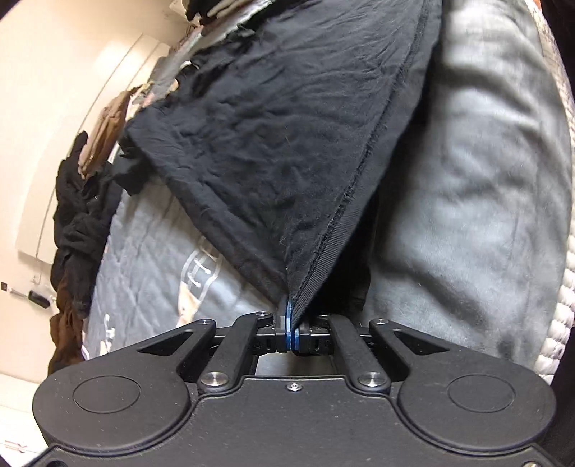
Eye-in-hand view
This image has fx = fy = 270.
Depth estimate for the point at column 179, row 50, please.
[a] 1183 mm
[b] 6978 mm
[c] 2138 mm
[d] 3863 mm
[a]
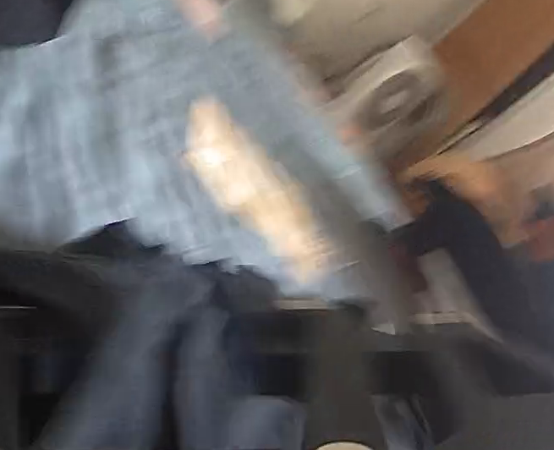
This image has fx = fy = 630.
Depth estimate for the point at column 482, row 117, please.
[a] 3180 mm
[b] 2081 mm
[b]
